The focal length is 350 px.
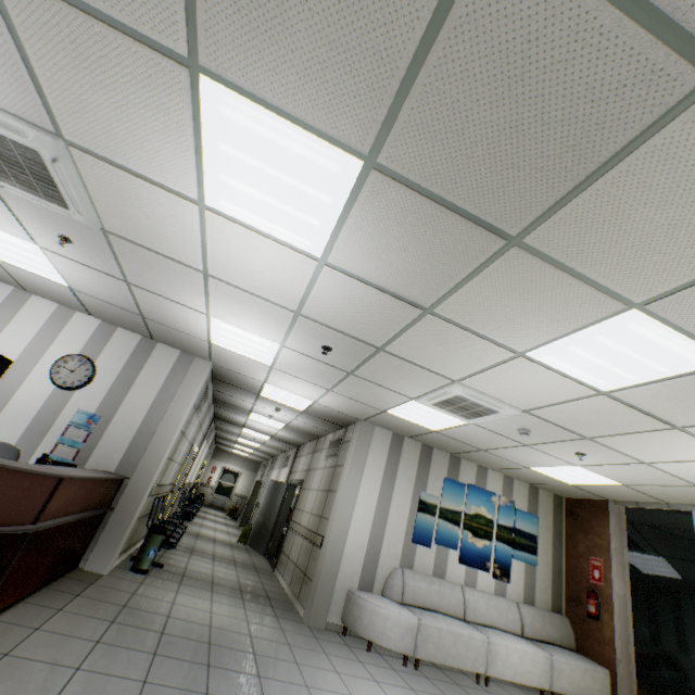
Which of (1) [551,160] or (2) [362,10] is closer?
(2) [362,10]

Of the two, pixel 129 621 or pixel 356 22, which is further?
pixel 129 621

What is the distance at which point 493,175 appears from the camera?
182cm

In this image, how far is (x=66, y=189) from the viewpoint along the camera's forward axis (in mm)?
2850

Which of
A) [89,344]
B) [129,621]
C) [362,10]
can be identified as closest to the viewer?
[362,10]

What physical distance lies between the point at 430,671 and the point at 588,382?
4743 mm

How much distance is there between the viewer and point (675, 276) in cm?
205

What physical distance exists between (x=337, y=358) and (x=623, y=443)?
3.71 meters

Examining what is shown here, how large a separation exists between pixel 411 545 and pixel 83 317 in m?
6.86

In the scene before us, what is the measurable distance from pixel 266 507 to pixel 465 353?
32.4 feet

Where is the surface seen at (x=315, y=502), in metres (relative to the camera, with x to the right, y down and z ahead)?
(-0.69, 3.35, 7.51)

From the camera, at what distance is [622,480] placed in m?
5.56

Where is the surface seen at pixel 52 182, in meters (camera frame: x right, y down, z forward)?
(-2.40, -1.34, 2.83)

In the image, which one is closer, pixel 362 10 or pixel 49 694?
pixel 362 10

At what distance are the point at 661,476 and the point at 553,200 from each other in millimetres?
5237

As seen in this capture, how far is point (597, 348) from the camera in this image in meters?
2.83

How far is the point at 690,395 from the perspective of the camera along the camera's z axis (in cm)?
305

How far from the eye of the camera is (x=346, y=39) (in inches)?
58.5

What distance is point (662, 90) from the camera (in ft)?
4.42

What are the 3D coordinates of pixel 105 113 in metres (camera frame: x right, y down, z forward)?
(-1.50, -1.45, 2.16)

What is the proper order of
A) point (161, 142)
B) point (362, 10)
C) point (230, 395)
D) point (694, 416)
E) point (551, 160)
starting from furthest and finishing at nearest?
point (230, 395) > point (694, 416) > point (161, 142) > point (551, 160) > point (362, 10)

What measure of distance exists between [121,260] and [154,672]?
12.6ft

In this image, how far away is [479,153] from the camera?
1.75m
